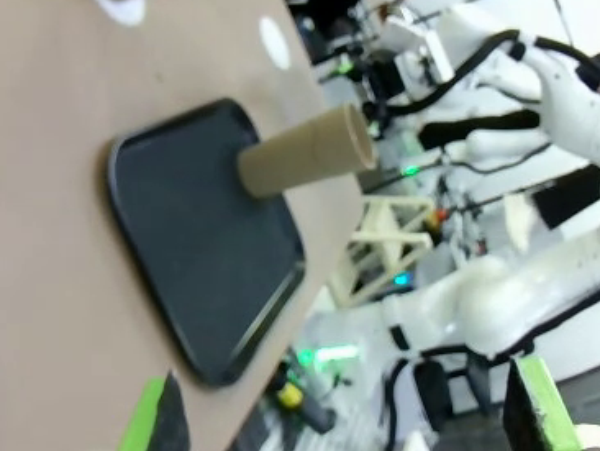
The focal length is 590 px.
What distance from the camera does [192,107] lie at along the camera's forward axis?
693mm

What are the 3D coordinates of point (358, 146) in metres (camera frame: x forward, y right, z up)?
(0.686, 0.067, 0.090)

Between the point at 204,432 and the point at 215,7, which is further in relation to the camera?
the point at 215,7

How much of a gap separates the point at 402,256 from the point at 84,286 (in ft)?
6.263

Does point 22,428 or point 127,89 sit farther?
point 127,89

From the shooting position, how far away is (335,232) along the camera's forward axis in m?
1.006

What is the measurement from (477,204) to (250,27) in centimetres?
226.1

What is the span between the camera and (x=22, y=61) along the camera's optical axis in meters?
0.446

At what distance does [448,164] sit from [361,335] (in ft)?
4.939

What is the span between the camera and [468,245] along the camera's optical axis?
2.742 m

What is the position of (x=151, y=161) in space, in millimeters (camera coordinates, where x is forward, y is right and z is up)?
(580, -147, 62)

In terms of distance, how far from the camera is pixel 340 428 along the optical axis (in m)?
1.137

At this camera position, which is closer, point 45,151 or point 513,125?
point 45,151

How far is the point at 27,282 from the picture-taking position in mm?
399

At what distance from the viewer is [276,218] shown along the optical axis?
0.807 m

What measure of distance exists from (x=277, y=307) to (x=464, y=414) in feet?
10.905

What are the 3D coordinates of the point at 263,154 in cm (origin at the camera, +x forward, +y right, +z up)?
(72.5, -4.5, 8.5)

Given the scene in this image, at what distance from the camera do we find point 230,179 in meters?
0.721

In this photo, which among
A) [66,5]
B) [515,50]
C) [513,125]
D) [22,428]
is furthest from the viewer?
[513,125]

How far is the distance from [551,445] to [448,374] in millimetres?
3508

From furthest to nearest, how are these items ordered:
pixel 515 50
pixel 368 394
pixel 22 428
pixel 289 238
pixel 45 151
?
pixel 368 394, pixel 515 50, pixel 289 238, pixel 45 151, pixel 22 428

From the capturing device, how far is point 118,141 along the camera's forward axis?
20.50 inches

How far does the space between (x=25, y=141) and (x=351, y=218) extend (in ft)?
2.465
